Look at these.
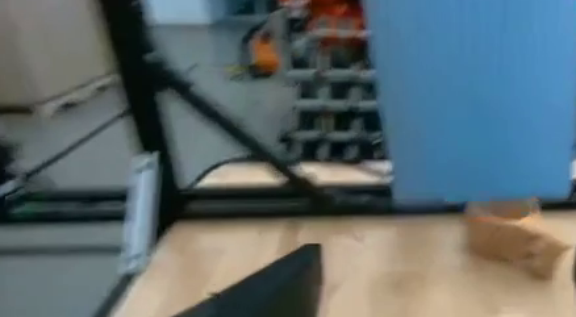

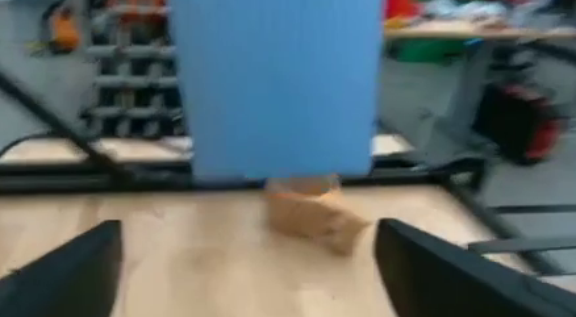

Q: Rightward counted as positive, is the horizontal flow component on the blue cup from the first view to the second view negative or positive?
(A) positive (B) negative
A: B
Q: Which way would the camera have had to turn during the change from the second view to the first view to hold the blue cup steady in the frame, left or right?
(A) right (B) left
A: A
